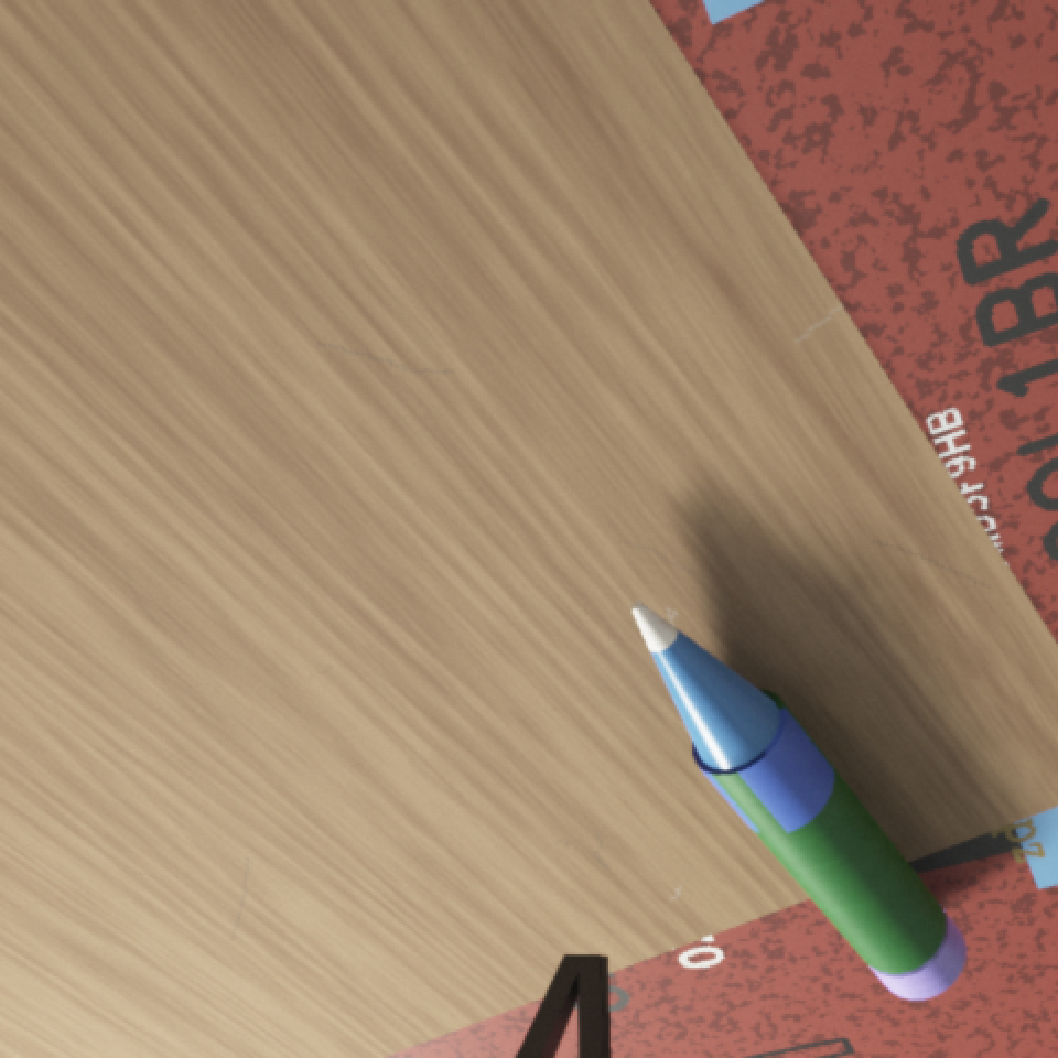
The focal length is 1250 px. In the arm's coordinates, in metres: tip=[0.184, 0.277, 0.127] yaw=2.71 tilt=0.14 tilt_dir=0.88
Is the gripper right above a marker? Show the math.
Marker: pixel (807, 816)
Where the gripper would land: (827, 641)
Error right in the image: about -0.002 m
Error up in the image: about -0.021 m
Image right, in the arm's axes = (cos(yaw), sin(yaw)) = (cos(2.71), sin(2.71)) = (-0.908, 0.418)
Image up, in the arm's axes = (-sin(yaw), cos(yaw)) = (-0.418, -0.908)
Move = error right * image right + error up * image up = -0.002 * (-0.908, 0.418) + (-0.021) * (-0.418, -0.908) = (0.011, 0.018) m
Target = tip + move = (0.184, 0.277) + (0.011, 0.018) = (0.195, 0.295) m
Length of the move = sqrt(0.011^2 + 0.018^2) = 0.021 m
Lined up (within 0.02 m)? 0.021 >= 0.02, so no
